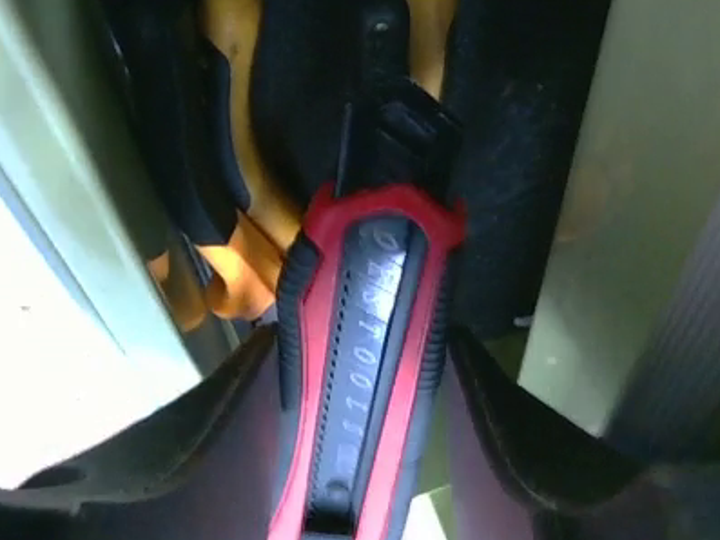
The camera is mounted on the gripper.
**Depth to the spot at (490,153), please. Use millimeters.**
203 mm.

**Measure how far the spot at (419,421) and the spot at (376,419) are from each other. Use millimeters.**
approx 9 mm

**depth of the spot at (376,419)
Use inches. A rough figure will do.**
Estimated at 6 in.

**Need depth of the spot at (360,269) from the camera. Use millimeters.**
Around 126 mm.

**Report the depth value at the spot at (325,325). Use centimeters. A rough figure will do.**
Estimated at 13 cm.

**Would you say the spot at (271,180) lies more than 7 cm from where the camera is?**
yes

